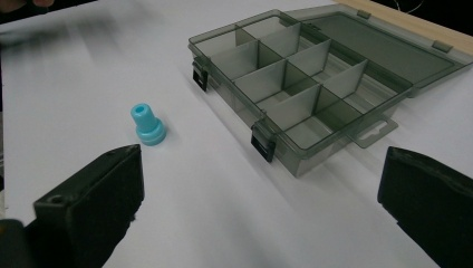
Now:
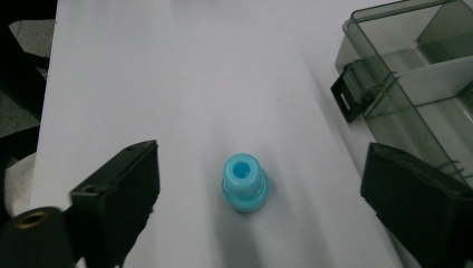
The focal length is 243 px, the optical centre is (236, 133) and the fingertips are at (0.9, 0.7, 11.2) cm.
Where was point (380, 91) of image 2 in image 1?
[207, 68]
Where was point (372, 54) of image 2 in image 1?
[201, 54]
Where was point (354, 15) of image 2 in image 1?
[190, 40]
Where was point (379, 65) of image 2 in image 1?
[202, 56]
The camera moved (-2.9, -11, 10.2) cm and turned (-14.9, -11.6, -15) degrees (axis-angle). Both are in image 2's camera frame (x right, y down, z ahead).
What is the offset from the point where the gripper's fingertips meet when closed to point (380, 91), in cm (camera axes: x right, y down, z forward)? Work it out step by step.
Match in image 1: (207, 68)
Lens distortion: small
Without the rotation = (207, 68) rotated by (14.9, 11.6, 15) degrees = (285, -6)
Disparity in y = -6 - 91 = -97 px
Pixels from centre = -6 - 133 = -139 px
Depth = (focal length × move down - pixels from centre × move ahead) / disparity = (243 × (-11) - (-139) × 10.2) / (-97) = (-2673 - (-1417.8)) / (-97) = -1255.2 / (-97) = 12.9 cm
Right of the camera ≈ 7.8 cm
Down from the camera ≈ -2.3 cm
Offset = (right, down, depth) - fingertips = (7.8, -2.3, 12.9) - (0.9, 0.7, 11.2) = (6.9, -3.0, 1.7) cm
Would the fingertips close on that exact spot? no
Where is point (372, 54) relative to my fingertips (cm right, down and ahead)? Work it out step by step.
Match in image 1: (201, 54)
Lens distortion: small
Without the rotation = (201, 54) rotated by (14.9, 11.6, 15) degrees = (282, -24)
Disparity in x = 282 - 372 = -90 px
Pixels from centre = 282 - 236 = 46 px
Depth = (focal length × move right - pixels from centre × move ahead) / disparity = (243 × (-2.9) - 46 × 10.2) / (-90) = (-704.7 - 469.2) / (-90) = -1173.9 / (-90) = 13.0 cm
Right of the camera = (x - centre x) × depth / focal length = (372 - 236) × 13.0 / 243 = 7.3 cm
Down from the camera = (y - centre y) × depth / focal length = (54 - 133) × 13.0 / 243 = -4.2 cm
Offset = (right, down, depth) - fingertips = (7.3, -4.2, 13.0) - (0.9, 0.7, 11.2) = (6.4, -4.9, 1.8) cm
Would the fingertips close on that exact spot? no
